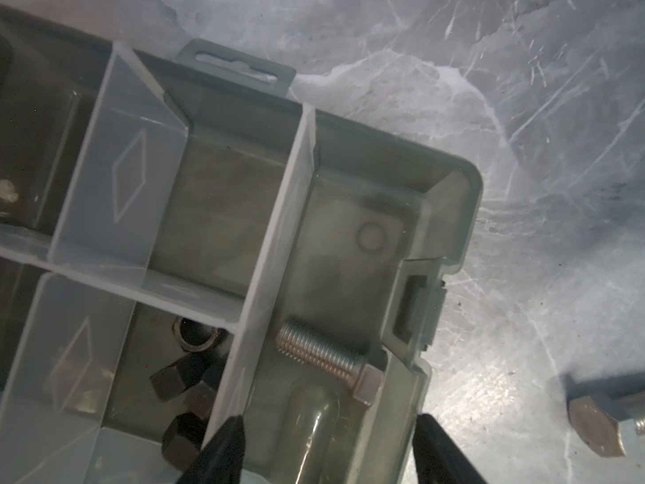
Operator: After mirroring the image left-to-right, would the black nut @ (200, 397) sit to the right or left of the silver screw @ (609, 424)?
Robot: Right.
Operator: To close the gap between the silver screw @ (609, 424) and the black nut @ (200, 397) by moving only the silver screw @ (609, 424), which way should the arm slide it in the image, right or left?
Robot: Left.
